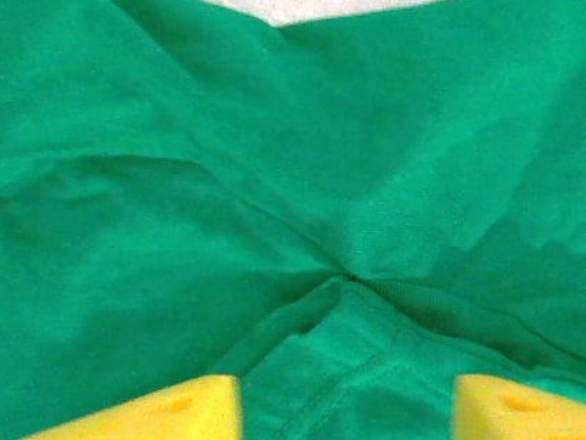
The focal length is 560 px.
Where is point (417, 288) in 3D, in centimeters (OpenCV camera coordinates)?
(3.5, 1.9, 15.7)

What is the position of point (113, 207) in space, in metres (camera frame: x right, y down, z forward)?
(-0.050, -0.004, 0.162)

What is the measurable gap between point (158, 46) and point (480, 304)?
113 millimetres

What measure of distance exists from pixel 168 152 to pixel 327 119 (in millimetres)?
45

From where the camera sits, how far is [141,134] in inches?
6.18

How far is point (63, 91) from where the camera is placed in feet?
0.499

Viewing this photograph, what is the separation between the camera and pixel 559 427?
6.9 centimetres

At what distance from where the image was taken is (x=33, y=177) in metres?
0.165

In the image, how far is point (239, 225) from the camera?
0.159 metres

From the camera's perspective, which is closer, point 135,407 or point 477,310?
point 135,407

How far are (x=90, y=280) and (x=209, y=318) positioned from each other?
0.117ft

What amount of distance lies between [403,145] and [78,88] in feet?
0.290

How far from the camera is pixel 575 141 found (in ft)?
0.497

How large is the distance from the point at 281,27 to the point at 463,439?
0.122m

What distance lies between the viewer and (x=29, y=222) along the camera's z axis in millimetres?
169

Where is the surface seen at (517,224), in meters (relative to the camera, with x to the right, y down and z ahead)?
(0.063, 0.001, 0.154)

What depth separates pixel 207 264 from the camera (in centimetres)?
16.6

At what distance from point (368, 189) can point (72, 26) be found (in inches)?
3.46

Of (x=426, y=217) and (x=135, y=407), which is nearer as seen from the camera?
(x=135, y=407)

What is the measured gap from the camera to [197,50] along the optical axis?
6.05 inches
